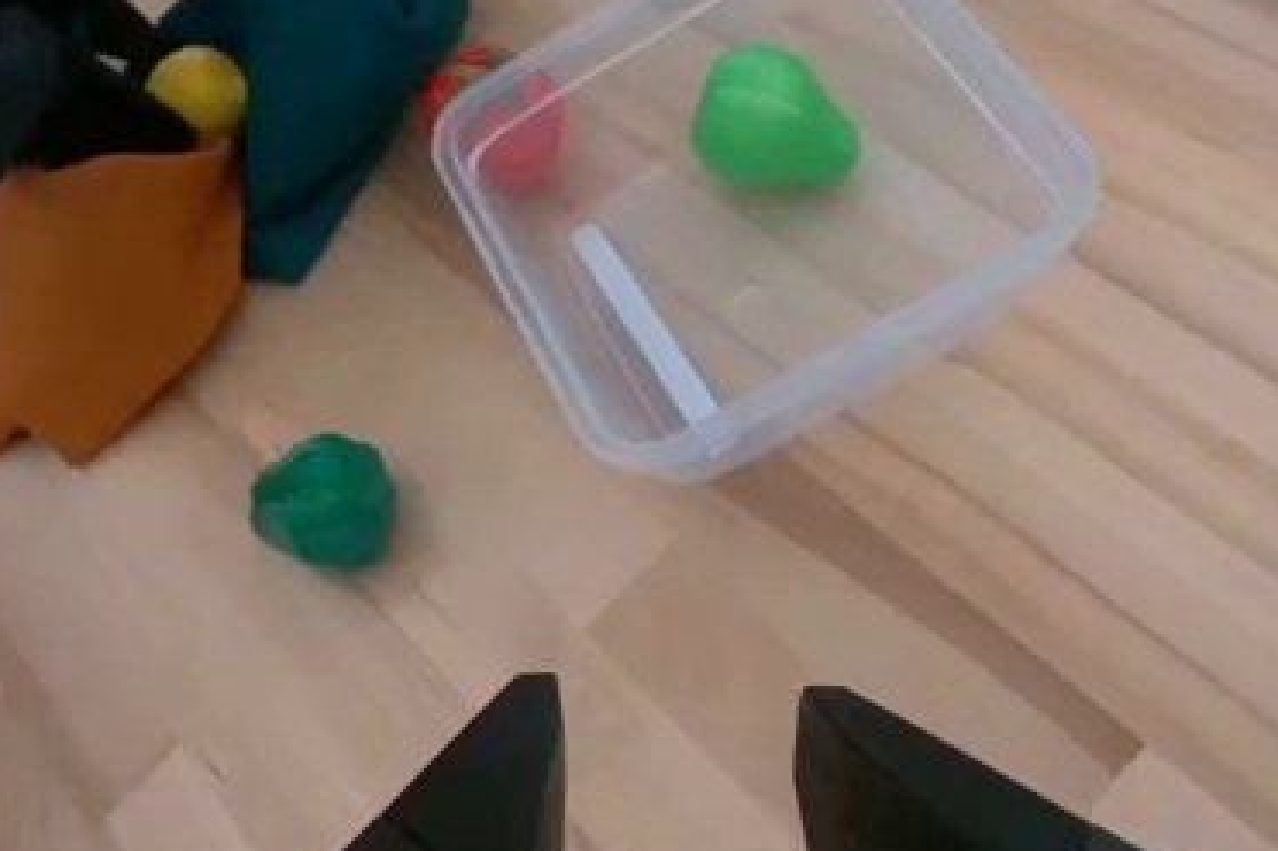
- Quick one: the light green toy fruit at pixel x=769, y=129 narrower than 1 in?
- No.
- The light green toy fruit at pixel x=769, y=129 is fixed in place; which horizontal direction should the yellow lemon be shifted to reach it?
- Right.
